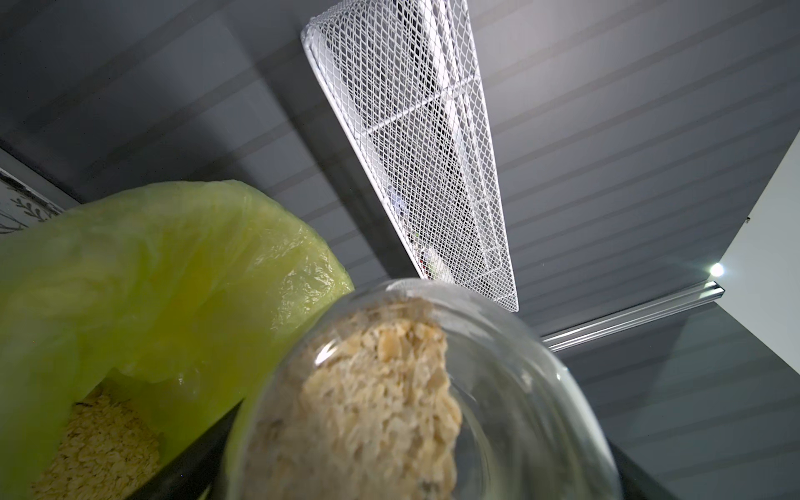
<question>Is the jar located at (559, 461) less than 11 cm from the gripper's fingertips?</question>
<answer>Yes</answer>
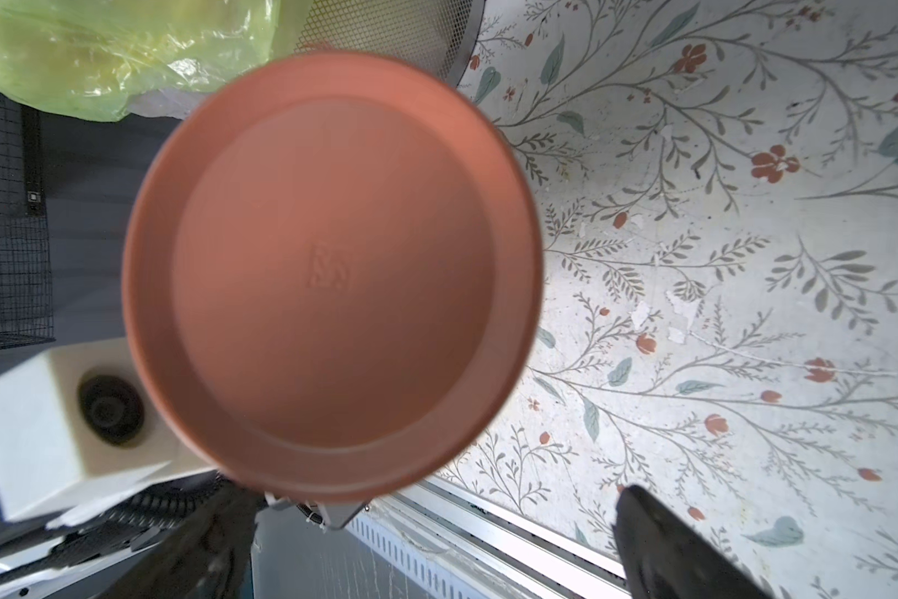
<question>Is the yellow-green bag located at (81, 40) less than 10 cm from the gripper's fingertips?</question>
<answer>No</answer>
